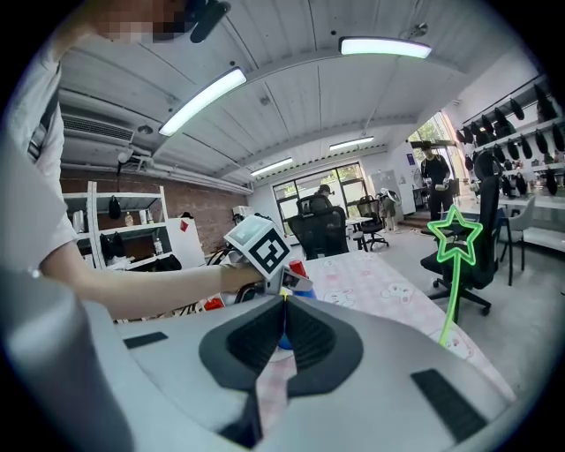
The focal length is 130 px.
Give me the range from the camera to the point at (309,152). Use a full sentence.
Looking through the camera, the point at (309,152) is about 3701 mm away.
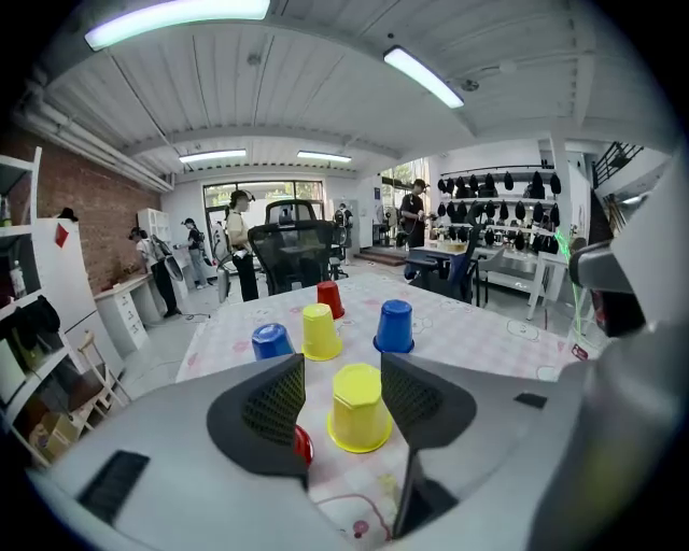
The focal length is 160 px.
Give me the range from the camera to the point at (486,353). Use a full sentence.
Looking through the camera, the point at (486,353) is about 213 mm away.
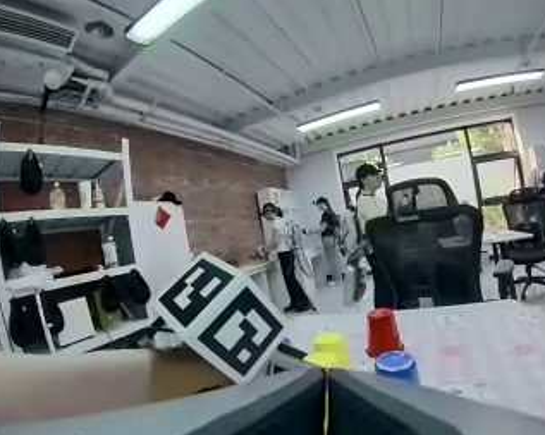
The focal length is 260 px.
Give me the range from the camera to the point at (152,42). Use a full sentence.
Looking through the camera, the point at (152,42) is about 1846 mm away.
